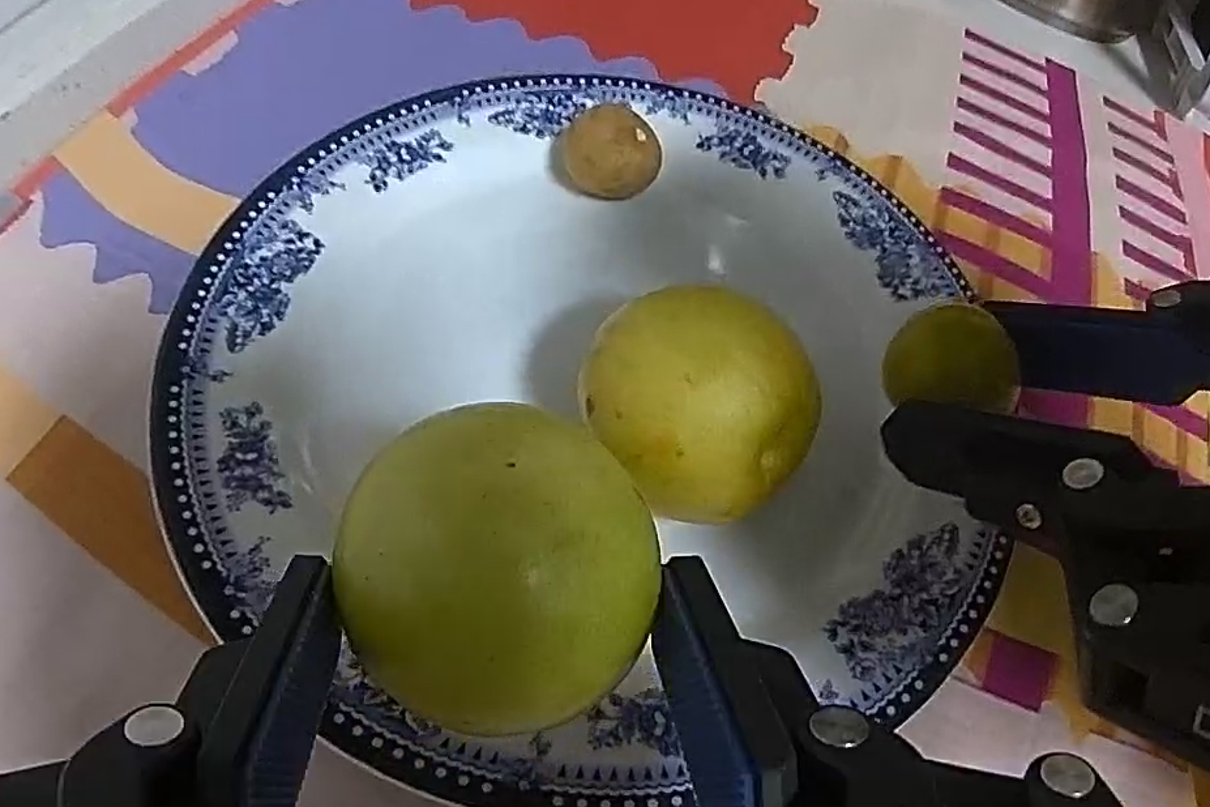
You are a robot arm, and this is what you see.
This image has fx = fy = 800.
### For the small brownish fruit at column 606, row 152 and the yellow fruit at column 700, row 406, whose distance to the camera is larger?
The small brownish fruit

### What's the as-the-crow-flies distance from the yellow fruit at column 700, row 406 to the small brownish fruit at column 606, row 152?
Approximately 10.3 centimeters

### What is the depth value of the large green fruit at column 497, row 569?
Approximately 8.9 centimeters

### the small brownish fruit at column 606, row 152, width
Approximately 3.2 centimeters

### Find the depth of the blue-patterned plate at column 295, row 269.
Approximately 21.2 centimeters

